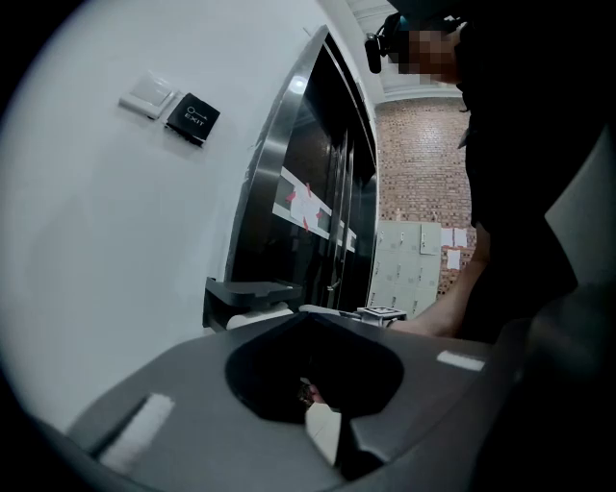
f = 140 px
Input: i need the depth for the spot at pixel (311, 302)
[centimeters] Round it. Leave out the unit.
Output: 74
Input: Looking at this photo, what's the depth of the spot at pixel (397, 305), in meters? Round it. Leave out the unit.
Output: 1.60
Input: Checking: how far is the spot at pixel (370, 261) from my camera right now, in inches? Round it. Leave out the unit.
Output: 61
